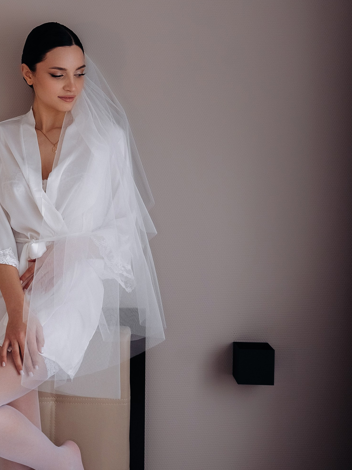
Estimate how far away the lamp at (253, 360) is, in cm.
187.1
